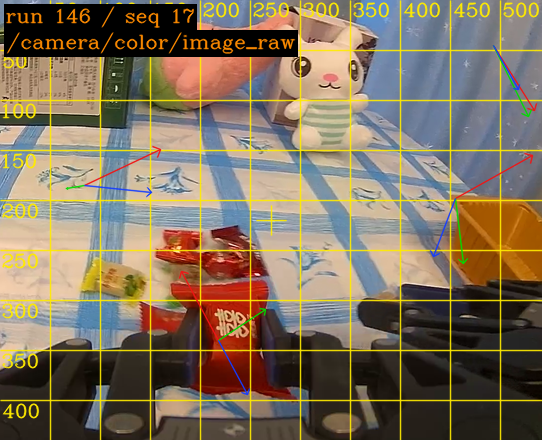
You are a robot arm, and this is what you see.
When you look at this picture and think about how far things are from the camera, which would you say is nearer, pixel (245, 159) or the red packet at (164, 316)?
The red packet at (164, 316)

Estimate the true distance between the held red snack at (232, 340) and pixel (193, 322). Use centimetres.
Roughly 1.8 cm

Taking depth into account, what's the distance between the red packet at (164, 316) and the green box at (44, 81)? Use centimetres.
Roughly 35.6 cm

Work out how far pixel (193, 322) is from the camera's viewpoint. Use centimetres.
Roughly 12.1 cm

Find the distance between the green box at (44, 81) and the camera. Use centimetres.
Roughly 38.0 cm

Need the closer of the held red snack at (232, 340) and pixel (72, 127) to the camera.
The held red snack at (232, 340)

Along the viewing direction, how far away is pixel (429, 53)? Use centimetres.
Roughly 75.6 cm

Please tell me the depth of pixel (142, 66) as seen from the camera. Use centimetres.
Roughly 50.9 cm

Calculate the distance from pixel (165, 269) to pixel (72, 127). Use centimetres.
Roughly 27.0 cm

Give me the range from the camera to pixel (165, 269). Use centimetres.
Roughly 28.8 cm

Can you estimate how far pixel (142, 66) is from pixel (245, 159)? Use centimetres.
Roughly 23.0 cm

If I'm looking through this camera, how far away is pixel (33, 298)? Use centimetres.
Roughly 22.4 cm

